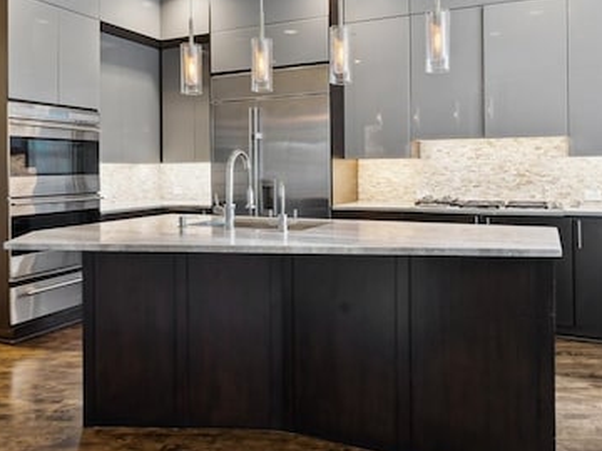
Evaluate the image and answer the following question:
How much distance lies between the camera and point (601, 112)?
409 cm

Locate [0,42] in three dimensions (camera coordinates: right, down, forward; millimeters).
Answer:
(-2211, -1368, 4221)

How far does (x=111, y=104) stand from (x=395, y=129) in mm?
2697

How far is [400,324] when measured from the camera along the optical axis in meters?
2.42

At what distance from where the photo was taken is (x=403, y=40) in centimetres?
477

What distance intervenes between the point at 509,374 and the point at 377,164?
3.38 meters

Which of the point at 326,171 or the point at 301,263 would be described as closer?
the point at 301,263

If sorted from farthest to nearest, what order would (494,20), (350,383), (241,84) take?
1. (241,84)
2. (494,20)
3. (350,383)

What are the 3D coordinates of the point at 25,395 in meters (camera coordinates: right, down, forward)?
(-1.55, 0.95, 3.40)

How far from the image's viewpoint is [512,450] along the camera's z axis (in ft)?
7.31

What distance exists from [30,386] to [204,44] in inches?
139

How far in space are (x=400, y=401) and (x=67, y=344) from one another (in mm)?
2888

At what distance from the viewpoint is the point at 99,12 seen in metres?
4.95

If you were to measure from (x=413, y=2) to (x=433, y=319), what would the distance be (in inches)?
132

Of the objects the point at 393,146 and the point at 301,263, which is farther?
the point at 393,146

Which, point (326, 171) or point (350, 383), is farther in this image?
point (326, 171)

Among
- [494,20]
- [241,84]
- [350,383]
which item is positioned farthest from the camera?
[241,84]

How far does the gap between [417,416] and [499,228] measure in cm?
95

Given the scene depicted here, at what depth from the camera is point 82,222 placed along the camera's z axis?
4887mm

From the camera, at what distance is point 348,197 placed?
5198 millimetres

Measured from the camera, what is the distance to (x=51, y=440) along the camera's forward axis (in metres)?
2.82

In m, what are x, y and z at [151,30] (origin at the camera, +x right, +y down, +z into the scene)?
(-1.50, -1.98, 5.62)

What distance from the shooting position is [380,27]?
486 cm
